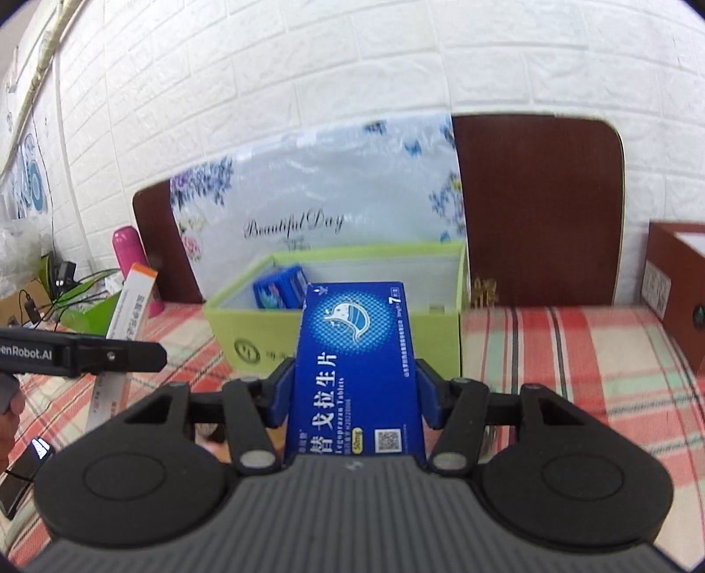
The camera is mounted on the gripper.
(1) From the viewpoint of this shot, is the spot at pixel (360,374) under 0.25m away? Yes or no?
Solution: Yes
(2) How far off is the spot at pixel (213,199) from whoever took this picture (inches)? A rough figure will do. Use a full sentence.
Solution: Seen from the camera, the spot at pixel (213,199) lies at a depth of 19in.
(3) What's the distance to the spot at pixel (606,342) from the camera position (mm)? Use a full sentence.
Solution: Looking through the camera, the spot at pixel (606,342) is about 272mm away.
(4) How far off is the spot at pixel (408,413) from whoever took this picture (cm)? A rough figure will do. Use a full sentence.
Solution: The spot at pixel (408,413) lies at roughly 10cm from the camera.
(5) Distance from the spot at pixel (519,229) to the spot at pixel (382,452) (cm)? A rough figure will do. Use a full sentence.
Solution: The real-world distance between the spot at pixel (382,452) and the spot at pixel (519,229) is approximately 34cm.
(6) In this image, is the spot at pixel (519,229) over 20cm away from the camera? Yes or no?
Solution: Yes
